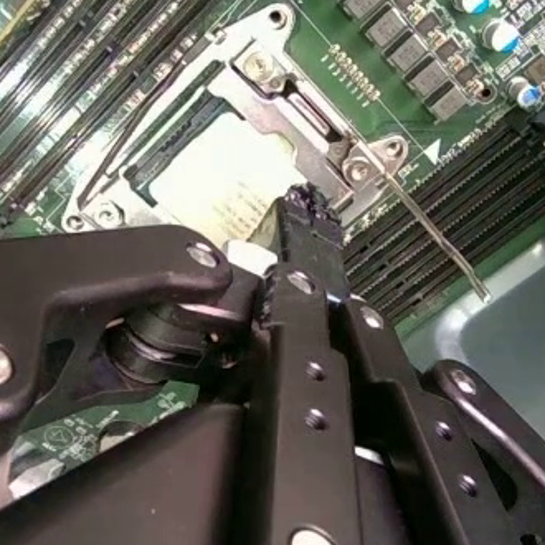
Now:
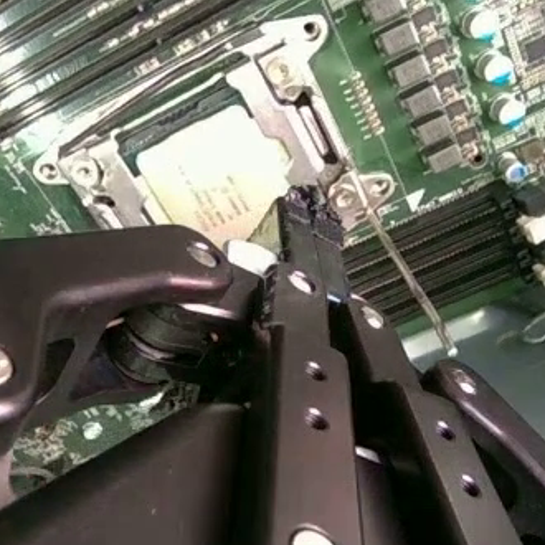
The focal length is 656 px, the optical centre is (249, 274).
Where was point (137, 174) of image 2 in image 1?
[154, 204]
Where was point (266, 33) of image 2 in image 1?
[234, 35]
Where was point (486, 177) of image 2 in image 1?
[500, 109]
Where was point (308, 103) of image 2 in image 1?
[294, 89]
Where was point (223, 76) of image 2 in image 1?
[206, 89]
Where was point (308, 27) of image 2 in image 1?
[273, 16]
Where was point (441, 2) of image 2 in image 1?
out of view
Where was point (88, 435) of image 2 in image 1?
hidden
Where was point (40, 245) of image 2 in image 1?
on the gripper
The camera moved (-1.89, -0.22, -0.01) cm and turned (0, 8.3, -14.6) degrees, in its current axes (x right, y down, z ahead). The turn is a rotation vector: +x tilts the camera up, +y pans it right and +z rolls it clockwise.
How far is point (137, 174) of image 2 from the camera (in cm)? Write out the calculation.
Same point in image 1: (154, 204)
Lens distortion: small
Corrected for the turn = (154, 204) rotated by (0, -8.3, 14.6) degrees = (77, 167)
Shift in x = 77 - 137 = -60 px
Pixels from centre = 77 - 249 = -172 px
Depth = (focal length · move right - pixels from centre · move ahead) / shift = (656 · (-1.89) - (-172) · (-0.01)) / (-60) = (-1239.84 - 1.72) / (-60) = -1241.56 / (-60) = 20.7 cm
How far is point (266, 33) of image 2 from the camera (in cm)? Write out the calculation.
Same point in image 1: (234, 35)
Lens distortion: small
Corrected for the turn = (234, 35) rotated by (0, -8.3, 14.6) degrees = (201, 25)
Shift in x = 201 - 266 = -65 px
Pixels from centre = 201 - 249 = -48 px
Depth = (focal length · move right - pixels from centre · move ahead) / shift = (656 · (-1.89) - (-48) · (-0.01)) / (-65) = (-1239.84 - 0.48) / (-65) = -1240.32 / (-65) = 19.1 cm
